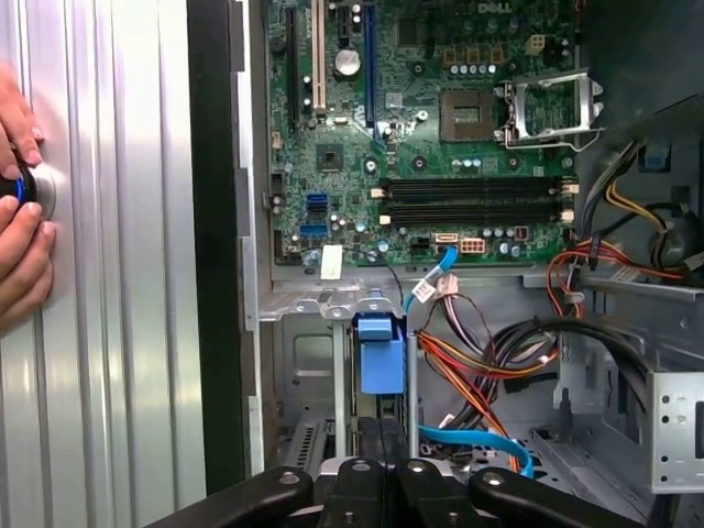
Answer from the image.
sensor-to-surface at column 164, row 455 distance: 15 inches.
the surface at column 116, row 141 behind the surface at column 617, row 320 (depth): 3 inches.
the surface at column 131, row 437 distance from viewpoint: 15 inches.
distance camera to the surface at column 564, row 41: 13 inches.
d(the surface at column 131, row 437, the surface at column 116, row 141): 10 inches.
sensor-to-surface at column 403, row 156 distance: 14 inches.
